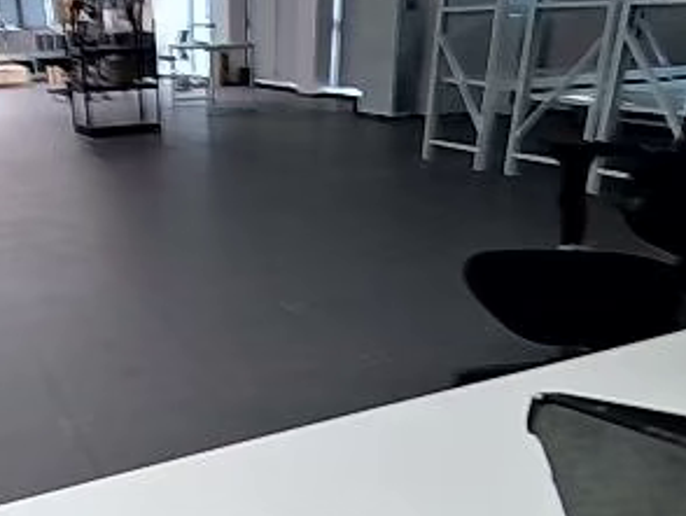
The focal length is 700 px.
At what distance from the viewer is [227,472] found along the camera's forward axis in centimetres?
43.8

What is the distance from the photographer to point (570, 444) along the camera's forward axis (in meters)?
0.089

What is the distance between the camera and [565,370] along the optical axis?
61.3cm

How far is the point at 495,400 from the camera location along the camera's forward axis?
55.6 cm

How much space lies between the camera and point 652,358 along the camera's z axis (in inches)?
25.30
